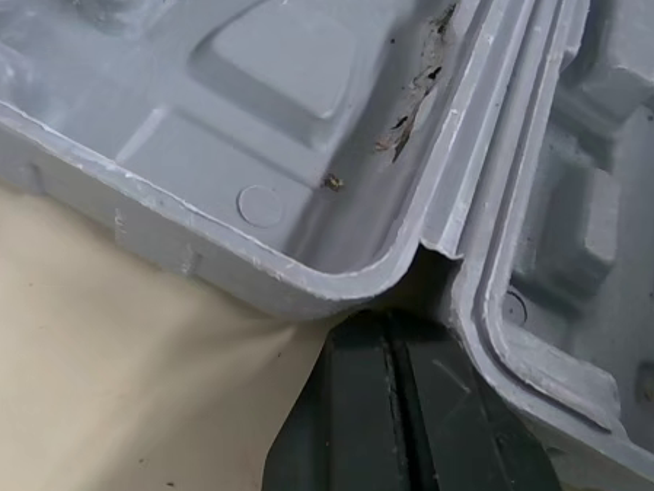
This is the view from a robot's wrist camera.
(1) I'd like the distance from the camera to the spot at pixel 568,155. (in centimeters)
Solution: About 14.1 centimeters
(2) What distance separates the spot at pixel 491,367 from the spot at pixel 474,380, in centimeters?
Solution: About 1.1 centimeters
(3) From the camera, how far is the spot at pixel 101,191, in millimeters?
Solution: About 73 millimeters
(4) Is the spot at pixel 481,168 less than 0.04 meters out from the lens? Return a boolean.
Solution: False
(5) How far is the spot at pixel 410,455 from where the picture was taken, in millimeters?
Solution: About 62 millimeters
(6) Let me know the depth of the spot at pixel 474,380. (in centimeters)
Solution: About 6.9 centimeters
